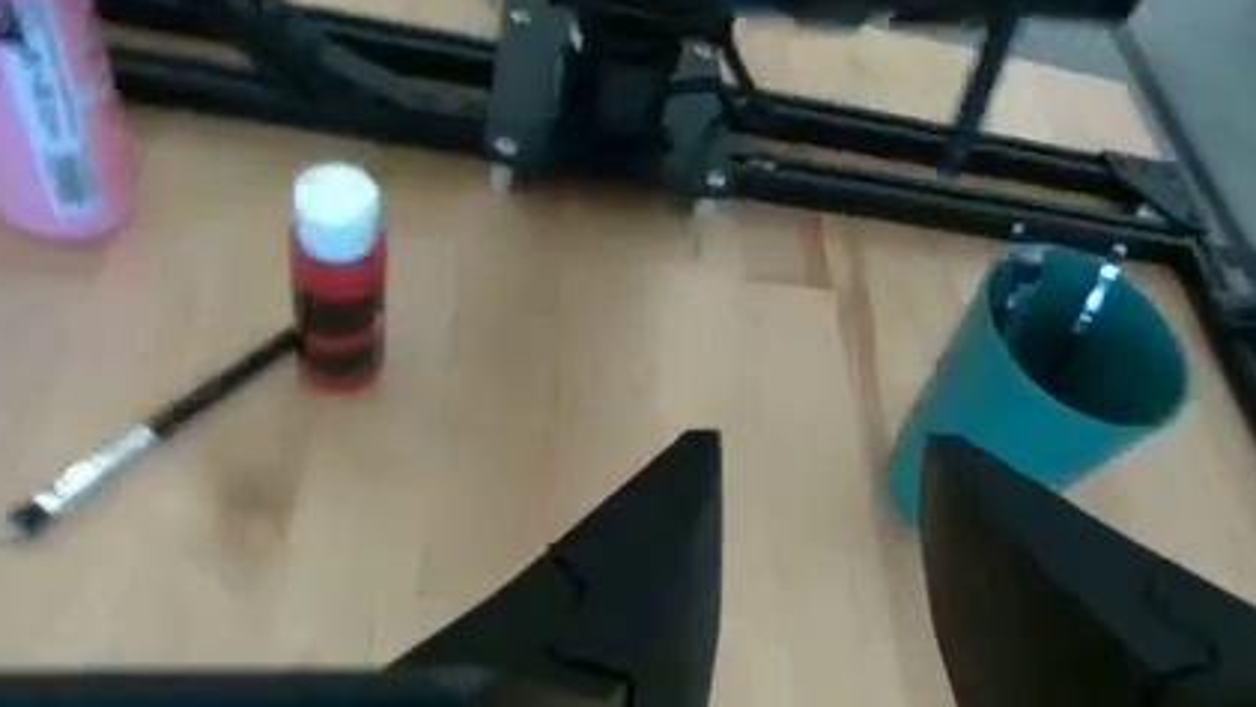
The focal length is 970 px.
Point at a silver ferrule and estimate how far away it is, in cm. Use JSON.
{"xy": [79, 481], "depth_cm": 33.6}
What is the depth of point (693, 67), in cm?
52.4
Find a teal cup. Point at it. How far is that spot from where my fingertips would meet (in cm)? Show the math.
Where the fingertips would meet: at (835, 473), depth ≈ 10.9 cm
Teal cup: at (1033, 410), depth ≈ 34.3 cm
Ahead = object depth − fingertip depth = 34.3 − 10.9 = 23.4 cm
Right of the fingertips ≈ 9.3 cm
Down from the fingertips ≈ 1.8 cm
Distance = √(ahead² + right² + down²) = √(23.4² + 9.3² + 1.8²) = 25.2 cm
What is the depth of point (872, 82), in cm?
63.3
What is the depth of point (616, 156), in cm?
48.7
